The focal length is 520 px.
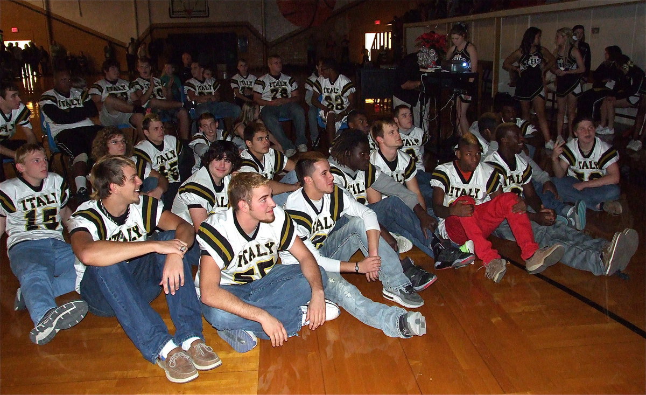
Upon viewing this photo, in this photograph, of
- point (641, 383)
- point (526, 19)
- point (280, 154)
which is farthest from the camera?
point (526, 19)

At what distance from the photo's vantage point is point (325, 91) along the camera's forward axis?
6496 millimetres

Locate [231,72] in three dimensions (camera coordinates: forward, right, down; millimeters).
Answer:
(16484, -2880, -3942)

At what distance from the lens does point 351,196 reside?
290cm

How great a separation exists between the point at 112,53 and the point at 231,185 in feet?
51.0

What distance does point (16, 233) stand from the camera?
2.93m

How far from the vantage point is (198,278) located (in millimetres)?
2490

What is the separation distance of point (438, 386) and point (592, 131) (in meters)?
2.67

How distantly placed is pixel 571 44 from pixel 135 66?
42.6ft

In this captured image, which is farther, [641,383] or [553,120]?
[553,120]

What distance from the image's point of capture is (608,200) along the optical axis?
3906mm

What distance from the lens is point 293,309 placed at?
2.41 m

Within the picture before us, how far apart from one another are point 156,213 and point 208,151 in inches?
27.8

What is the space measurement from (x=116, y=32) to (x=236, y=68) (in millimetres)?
3779

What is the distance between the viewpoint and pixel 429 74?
580cm

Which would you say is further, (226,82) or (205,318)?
(226,82)

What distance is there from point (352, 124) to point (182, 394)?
2.95 metres

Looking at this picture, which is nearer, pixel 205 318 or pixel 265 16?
pixel 205 318

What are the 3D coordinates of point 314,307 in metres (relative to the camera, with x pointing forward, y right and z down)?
(2.32, -0.04, 0.49)

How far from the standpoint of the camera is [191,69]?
23.8 ft

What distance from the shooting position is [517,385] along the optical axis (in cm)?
210

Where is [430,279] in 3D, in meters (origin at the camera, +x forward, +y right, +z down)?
(2.85, 0.59, 0.45)

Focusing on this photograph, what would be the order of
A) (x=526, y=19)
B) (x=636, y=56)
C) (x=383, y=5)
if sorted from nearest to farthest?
(x=636, y=56)
(x=526, y=19)
(x=383, y=5)
